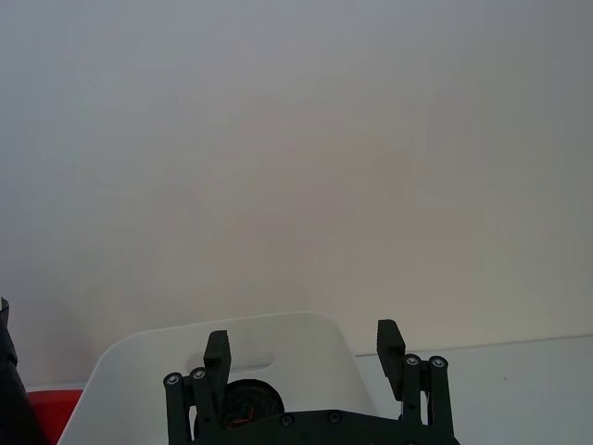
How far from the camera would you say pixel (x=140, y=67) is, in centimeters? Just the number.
29.8
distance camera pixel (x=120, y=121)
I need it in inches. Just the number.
12.3
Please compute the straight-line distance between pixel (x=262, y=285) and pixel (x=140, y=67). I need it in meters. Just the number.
0.233
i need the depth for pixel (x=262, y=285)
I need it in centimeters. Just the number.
38.8
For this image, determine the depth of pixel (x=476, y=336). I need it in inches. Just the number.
17.1
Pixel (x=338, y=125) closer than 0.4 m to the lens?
yep
